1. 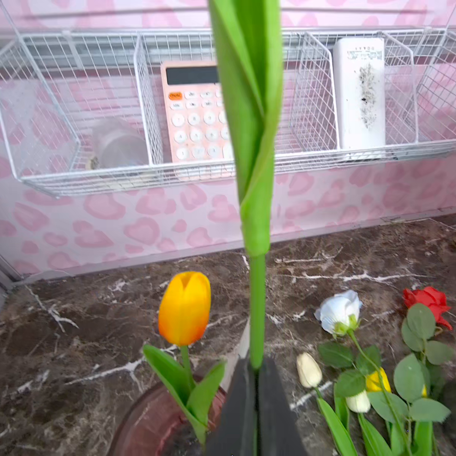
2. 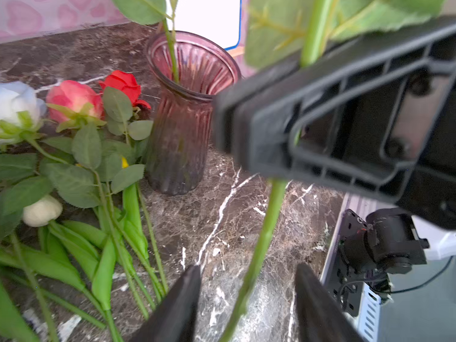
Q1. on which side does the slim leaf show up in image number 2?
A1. Left.

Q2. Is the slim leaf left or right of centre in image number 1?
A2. Right.

